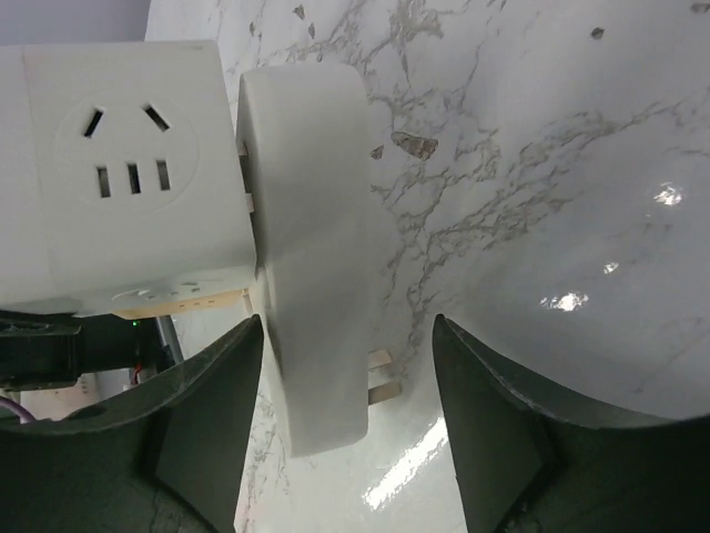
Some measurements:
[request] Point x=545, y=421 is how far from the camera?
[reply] 2.6in
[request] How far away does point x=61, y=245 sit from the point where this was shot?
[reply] 3.6in
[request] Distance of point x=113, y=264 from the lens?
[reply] 3.7in
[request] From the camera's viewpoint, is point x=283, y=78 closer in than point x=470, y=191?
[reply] yes
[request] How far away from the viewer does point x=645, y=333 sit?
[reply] 4.3in
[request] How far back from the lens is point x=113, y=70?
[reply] 3.9in
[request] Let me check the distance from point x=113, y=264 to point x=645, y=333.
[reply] 5.1in
